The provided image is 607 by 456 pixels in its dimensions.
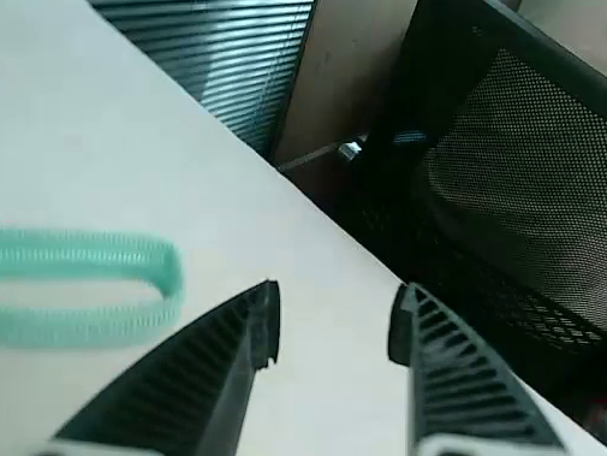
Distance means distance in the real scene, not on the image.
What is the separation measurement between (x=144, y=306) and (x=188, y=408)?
327 mm

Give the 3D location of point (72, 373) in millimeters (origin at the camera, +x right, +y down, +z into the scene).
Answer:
(-147, 92, 349)

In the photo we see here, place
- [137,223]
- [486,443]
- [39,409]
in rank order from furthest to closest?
1. [137,223]
2. [39,409]
3. [486,443]

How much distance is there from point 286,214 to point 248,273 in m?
0.087

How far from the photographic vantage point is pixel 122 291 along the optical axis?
0.402 meters

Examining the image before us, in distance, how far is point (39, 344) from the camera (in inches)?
13.92

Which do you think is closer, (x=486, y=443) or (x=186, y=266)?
(x=486, y=443)

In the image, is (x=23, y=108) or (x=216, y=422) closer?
(x=216, y=422)

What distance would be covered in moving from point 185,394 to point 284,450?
11.67 inches

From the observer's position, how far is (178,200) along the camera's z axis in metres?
0.486

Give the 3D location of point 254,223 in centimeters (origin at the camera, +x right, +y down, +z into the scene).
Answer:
(-4.5, -0.4, 49.7)

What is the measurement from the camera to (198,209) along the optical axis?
1.597 feet

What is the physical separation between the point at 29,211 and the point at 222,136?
21.1 centimetres

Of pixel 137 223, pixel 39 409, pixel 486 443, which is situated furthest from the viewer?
pixel 137 223

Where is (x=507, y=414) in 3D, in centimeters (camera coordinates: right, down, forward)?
(3.3, 3.0, 9.1)

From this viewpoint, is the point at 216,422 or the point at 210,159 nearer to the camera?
the point at 216,422

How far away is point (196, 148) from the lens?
539 millimetres

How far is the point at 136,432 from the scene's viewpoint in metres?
0.083

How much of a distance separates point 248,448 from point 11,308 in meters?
0.182

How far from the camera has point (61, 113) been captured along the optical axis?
1.652 ft

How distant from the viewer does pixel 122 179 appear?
48.0cm

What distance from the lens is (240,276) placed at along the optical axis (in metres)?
0.451

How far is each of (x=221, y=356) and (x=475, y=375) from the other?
0.153 feet
